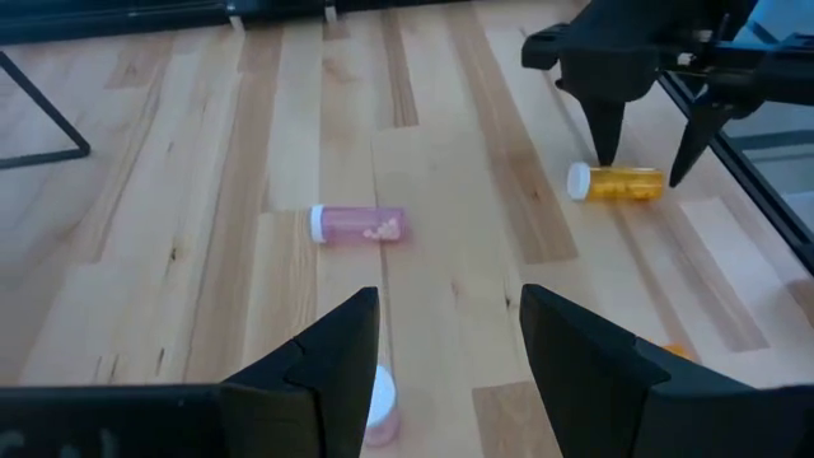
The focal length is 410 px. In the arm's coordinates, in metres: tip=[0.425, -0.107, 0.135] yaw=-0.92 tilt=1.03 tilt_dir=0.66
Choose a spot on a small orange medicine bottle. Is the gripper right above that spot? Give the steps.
Small orange medicine bottle: pixel (594, 182)
Where the gripper would land: (437, 432)
Offset right in the picture ≈ 0.120 m
Offset up in the picture ≈ 0.163 m
Picture right, in the arm's axes = (cos(yaw), sin(yaw)) = (cos(-0.92), sin(-0.92)) = (0.606, -0.796)
Picture up, in the arm's axes = (-sin(yaw), cos(yaw)) = (0.796, 0.606)
Move = offset right · picture right + offset up · picture up = 0.120 · (0.606, -0.796) + 0.163 · (0.796, 0.606) = (0.202, 0.003) m
Goal = tip + move = (0.425, -0.107) + (0.202, 0.003) = (0.627, -0.104) m
Length of the move = √(0.202² + 0.003²) = 0.202 m
Lined up (within 0.02 m)? 0.202 ≥ 0.02, so no
